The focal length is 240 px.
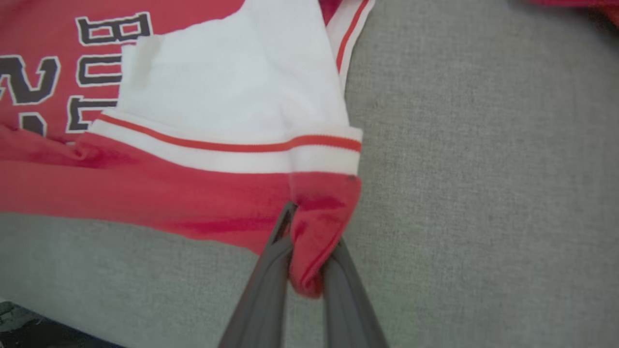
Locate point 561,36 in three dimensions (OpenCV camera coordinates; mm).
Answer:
(159, -86, 140)

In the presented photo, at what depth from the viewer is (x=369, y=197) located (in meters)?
0.13

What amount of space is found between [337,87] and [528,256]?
0.13 metres

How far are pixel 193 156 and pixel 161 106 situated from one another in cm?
4.1

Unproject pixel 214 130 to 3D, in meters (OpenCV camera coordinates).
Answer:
(-0.052, -0.023, 0.131)

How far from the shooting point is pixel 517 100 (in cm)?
13.1

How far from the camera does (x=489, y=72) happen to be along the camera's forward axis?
0.14m

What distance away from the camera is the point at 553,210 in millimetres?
120

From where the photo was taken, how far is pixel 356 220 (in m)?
0.13

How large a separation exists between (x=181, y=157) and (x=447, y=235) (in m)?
0.15

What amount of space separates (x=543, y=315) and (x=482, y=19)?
0.565 feet

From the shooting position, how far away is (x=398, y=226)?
0.12 metres

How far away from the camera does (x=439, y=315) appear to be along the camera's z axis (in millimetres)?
117

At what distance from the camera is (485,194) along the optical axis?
123mm

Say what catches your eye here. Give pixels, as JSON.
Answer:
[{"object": "garment", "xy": [144, 188]}]
